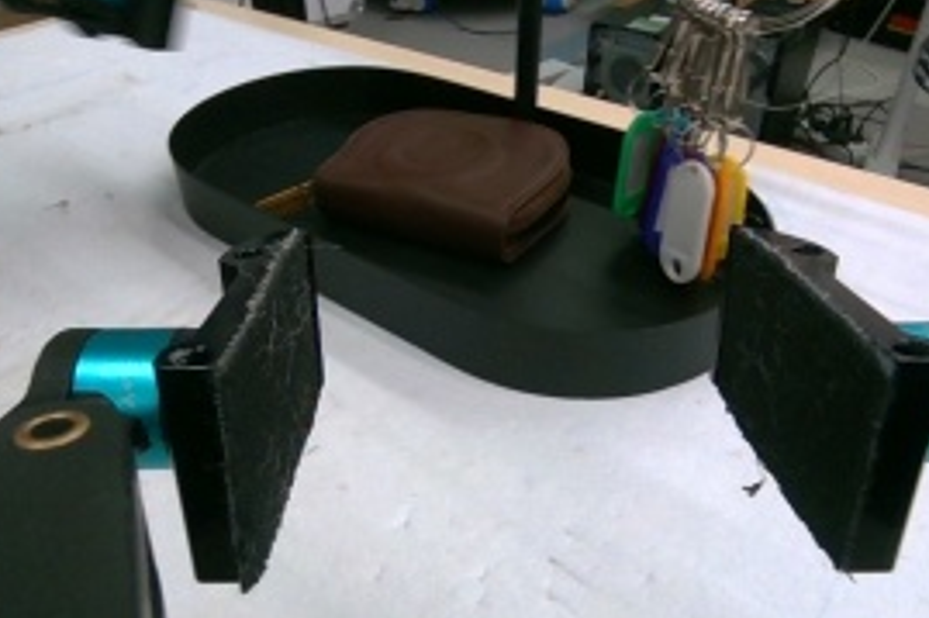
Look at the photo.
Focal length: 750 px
To centre the black oval tray at 246,126, which direction would be productive to pan, right or left? Answer in JSON. -> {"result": "left"}
If the photo were rotated 180 degrees, which side would the black oval tray at 246,126 end up on, right or left? Answer in JSON. -> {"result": "right"}
